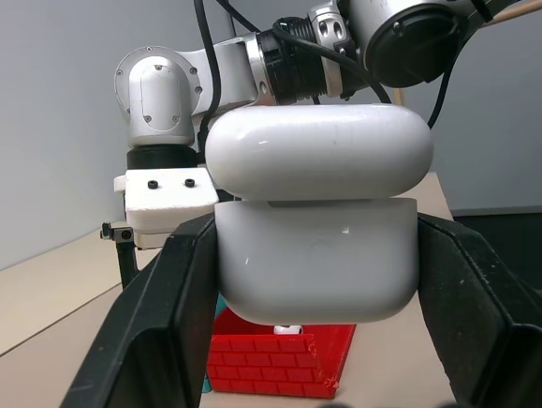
Q: Is the distance from the camera to the surface at (x=148, y=315) greater than the distance to the surface at (x=399, y=238)? Yes or no?
A: No.
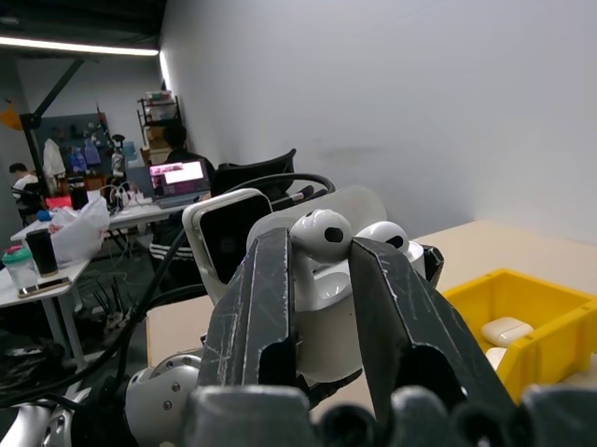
Q: Is the distance from the camera to the surface at (x=512, y=323) greater than the distance to the surface at (x=493, y=220)? Yes or no?
A: No.
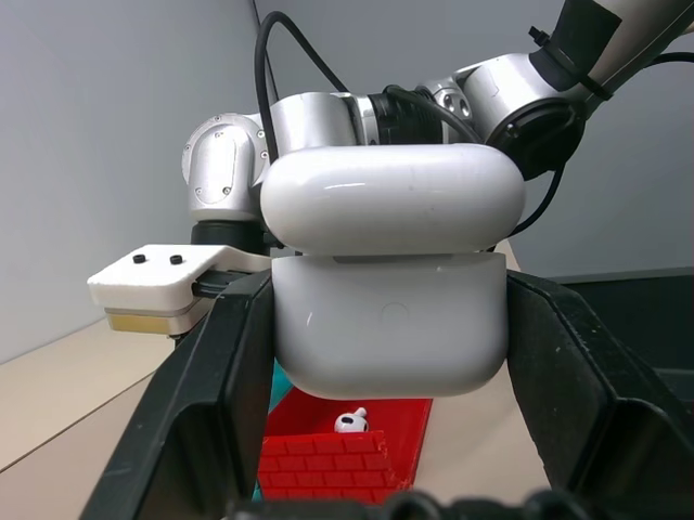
Q: Is the distance from the camera to the case located at (x=387, y=283) greater than the distance to the red tray located at (x=354, y=451)? Yes or no?
A: No.
